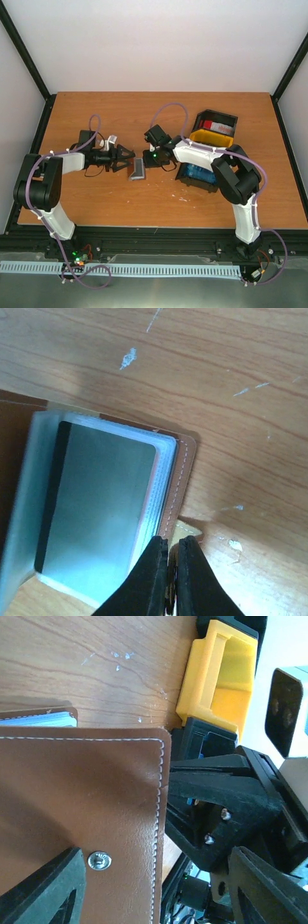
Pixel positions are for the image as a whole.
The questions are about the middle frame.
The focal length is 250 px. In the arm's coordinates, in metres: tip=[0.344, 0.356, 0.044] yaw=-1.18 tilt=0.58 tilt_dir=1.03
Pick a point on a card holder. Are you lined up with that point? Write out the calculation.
Card holder: at (183, 469)
Going straight down, the gripper lands at: (197, 525)
Gap right in the picture: about -0.006 m
Gap up in the picture: about 0.027 m
Picture right, in the arm's axes = (cos(yaw), sin(yaw)) = (cos(-1.18), sin(-1.18)) = (0.381, -0.925)
Picture up, in the arm's axes = (-sin(yaw), cos(yaw)) = (0.925, 0.381)
Move = gap right * picture right + gap up * picture up = -0.006 * (0.381, -0.925) + 0.027 * (0.925, 0.381) = (0.023, 0.016) m
New position = tip + move = (0.344, 0.356) + (0.023, 0.016) = (0.367, 0.372) m
Length of the move = sqrt(0.023^2 + 0.016^2) = 0.028 m
Lined up (within 0.02 m)? 0.028 >= 0.02, so no
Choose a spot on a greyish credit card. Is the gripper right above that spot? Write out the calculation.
Greyish credit card: at (104, 501)
Going straight down, the gripper lands at: (197, 525)
Gap right in the picture: about -0.048 m
Gap up in the picture: about 0.010 m
Picture right, in the arm's axes = (cos(yaw), sin(yaw)) = (cos(-1.18), sin(-1.18)) = (0.381, -0.925)
Picture up, in the arm's axes = (-sin(yaw), cos(yaw)) = (0.925, 0.381)
Move = gap right * picture right + gap up * picture up = -0.048 * (0.381, -0.925) + 0.010 * (0.925, 0.381) = (-0.009, 0.048) m
New position = tip + move = (0.344, 0.356) + (-0.009, 0.048) = (0.335, 0.404) m
Length of the move = sqrt((-0.009)^2 + 0.048^2) = 0.049 m
Lined up (within 0.02 m)? 0.049 >= 0.02, so no
